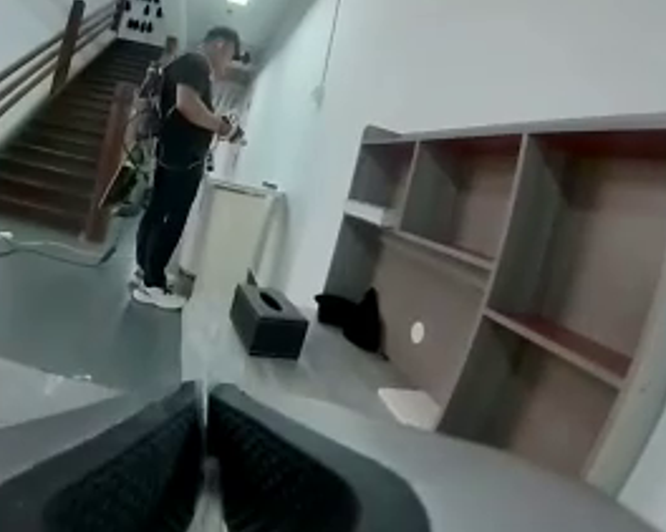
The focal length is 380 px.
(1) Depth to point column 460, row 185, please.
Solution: Its depth is about 88.8 centimetres.
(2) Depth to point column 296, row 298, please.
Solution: Its depth is about 187.5 centimetres.
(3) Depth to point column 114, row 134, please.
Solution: Its depth is about 245.0 centimetres.
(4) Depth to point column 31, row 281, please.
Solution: Its depth is about 159.8 centimetres.
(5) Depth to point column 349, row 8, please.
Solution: Its depth is about 177.0 centimetres.
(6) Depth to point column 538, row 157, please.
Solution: Its depth is about 57.9 centimetres.
